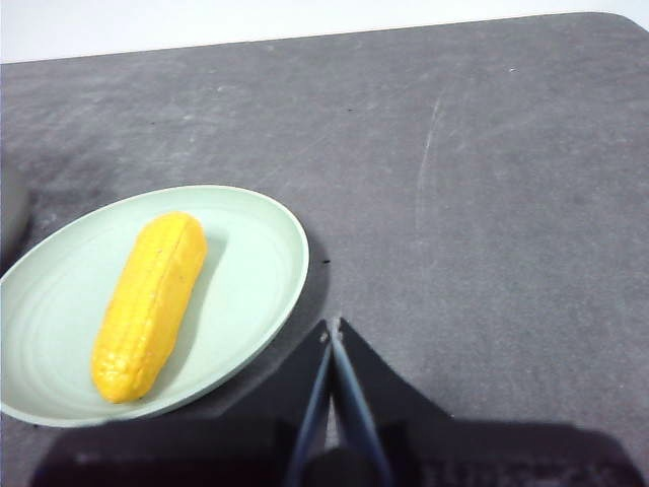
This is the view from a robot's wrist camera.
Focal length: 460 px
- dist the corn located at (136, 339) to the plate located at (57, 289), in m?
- About 0.118 metres apart.
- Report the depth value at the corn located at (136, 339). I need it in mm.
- Estimated at 233 millimetres.
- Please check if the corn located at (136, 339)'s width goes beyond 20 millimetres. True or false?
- True.
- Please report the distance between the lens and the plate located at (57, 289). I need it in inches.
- About 12.2 inches.
